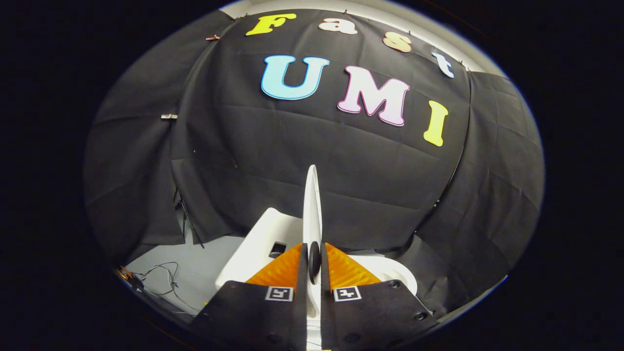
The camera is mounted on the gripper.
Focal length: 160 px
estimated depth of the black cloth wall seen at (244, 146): 80 centimeters
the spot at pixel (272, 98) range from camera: 70 centimeters
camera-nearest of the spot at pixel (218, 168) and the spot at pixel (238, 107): the spot at pixel (238, 107)
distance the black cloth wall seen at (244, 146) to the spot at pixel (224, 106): 32 centimeters
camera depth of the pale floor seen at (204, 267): 79 centimeters
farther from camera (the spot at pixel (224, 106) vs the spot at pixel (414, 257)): the spot at pixel (414, 257)
